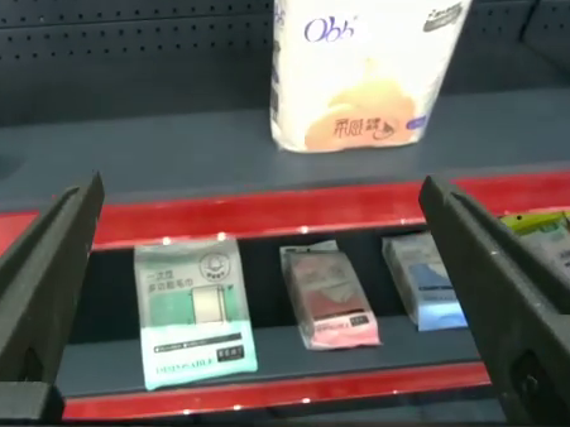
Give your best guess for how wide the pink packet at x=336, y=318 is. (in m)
0.120m

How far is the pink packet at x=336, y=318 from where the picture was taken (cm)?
68.8cm

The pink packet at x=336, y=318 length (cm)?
17.7cm

